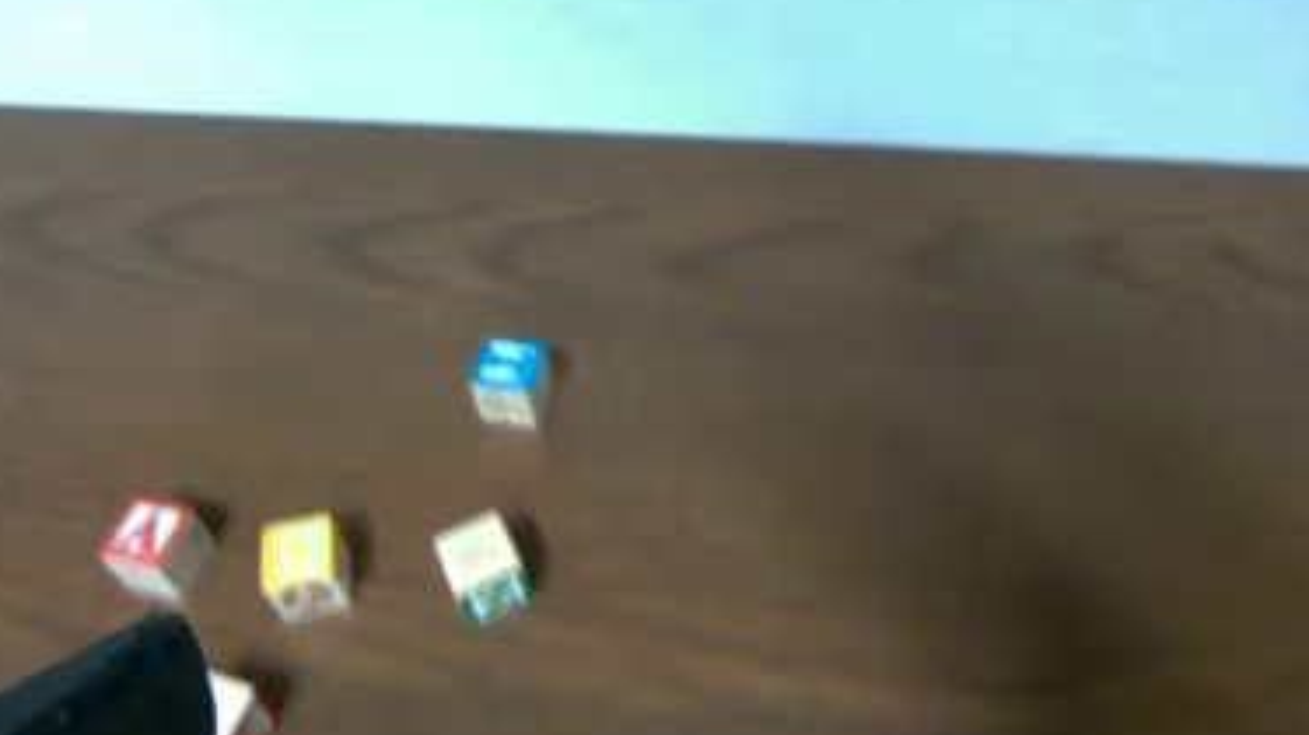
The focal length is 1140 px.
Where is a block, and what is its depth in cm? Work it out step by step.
Location: (306, 544)
Opposite edges: (296, 520), (314, 616)
Size in the image = sqrt((314 - 296)^2 + (616 - 520)^2) = 98 px
Physical size: about 4.3 cm
Depth = focal length * physical size / size in the image = 1140 * 4.3 / 98 = 50.0 cm
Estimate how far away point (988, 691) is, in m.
0.473
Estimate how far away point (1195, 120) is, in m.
0.648
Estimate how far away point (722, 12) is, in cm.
61.8
